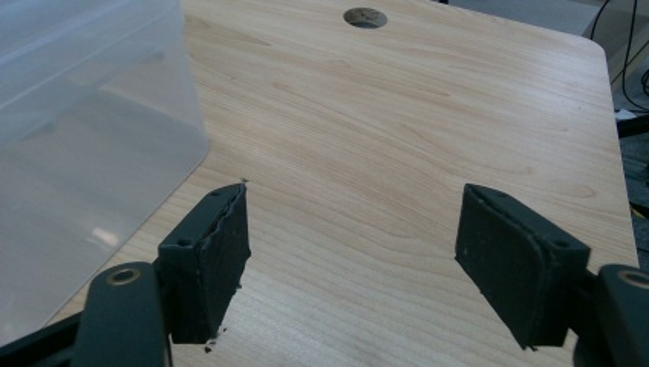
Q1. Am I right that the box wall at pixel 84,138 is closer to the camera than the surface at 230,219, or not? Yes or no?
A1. No.

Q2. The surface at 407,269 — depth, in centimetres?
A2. Approximately 18.7 centimetres.

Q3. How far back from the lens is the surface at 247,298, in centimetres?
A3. Approximately 17.2 centimetres.

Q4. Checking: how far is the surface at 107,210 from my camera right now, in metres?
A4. Approximately 0.170 metres.

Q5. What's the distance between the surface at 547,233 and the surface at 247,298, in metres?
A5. Approximately 0.143 metres.

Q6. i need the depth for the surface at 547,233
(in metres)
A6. Approximately 0.070 metres.

